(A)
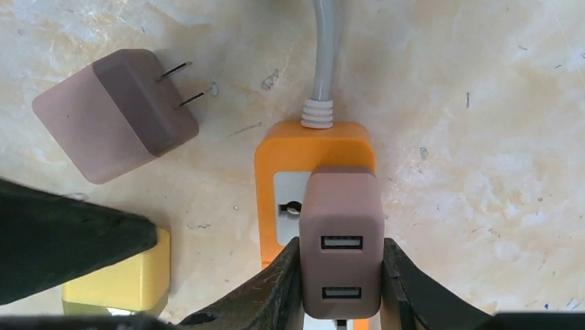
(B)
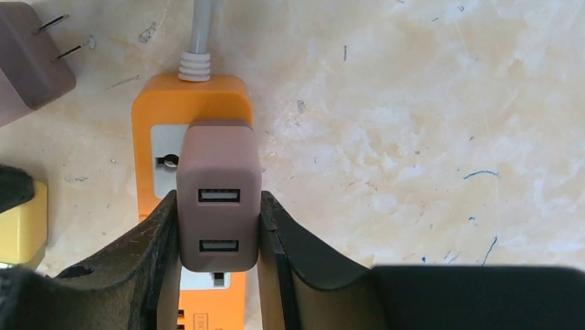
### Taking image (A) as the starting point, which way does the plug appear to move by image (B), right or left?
left

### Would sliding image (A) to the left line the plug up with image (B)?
yes

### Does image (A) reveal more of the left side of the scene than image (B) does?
yes

